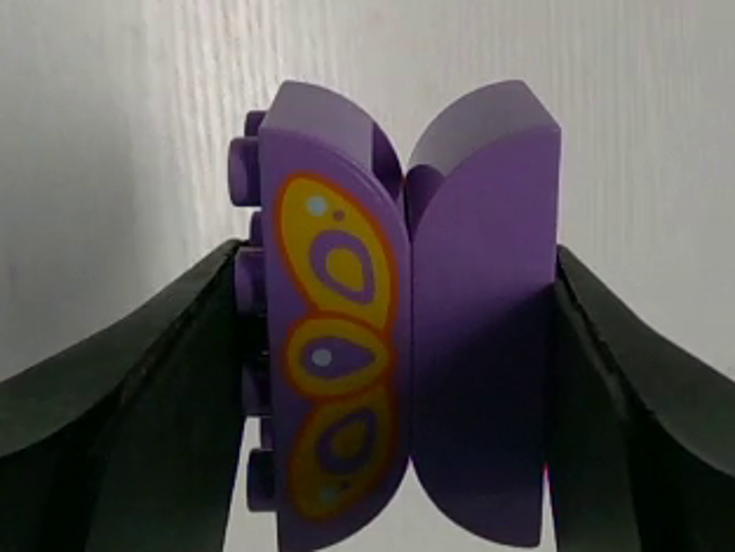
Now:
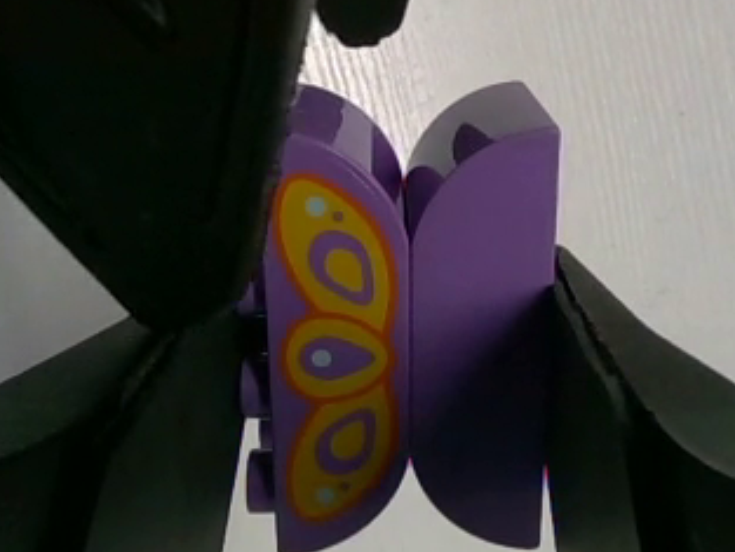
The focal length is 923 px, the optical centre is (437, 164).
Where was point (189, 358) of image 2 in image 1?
on the gripper
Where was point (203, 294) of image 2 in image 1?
on the gripper
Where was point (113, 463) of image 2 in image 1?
on the gripper
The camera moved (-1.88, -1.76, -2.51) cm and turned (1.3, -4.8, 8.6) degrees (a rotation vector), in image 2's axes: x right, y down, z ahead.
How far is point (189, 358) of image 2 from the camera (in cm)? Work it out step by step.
In image 1: it moves with the camera, so can't triangulate
Estimated depth ~ 10.1 cm
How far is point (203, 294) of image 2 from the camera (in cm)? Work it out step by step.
In image 1: it moves with the camera, so can't triangulate
Estimated depth ~ 9.6 cm
